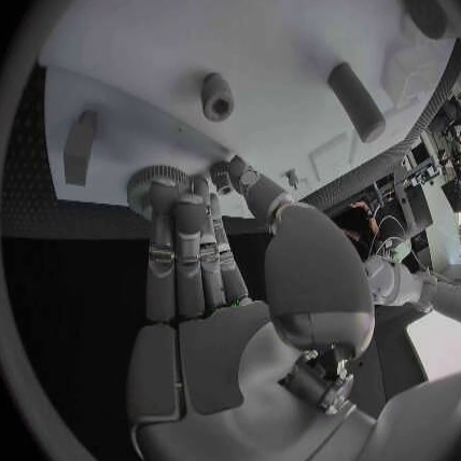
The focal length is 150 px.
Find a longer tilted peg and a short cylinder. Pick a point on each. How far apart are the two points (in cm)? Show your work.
Longer tilted peg: at (354, 100), depth ≈ 5.4 cm
Short cylinder: at (218, 95), depth ≈ 4.7 cm
Gap in the image plane ≈ 6.7 cm
Depth gap = 5.4 − 4.7 = 0.7 cm
Distance = √(gap in the image plane² + depth gap²) = √(6.7² + 0.7²) = 6.7 cm
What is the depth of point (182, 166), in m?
0.111
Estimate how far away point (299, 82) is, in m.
0.065
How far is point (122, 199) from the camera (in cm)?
10.8
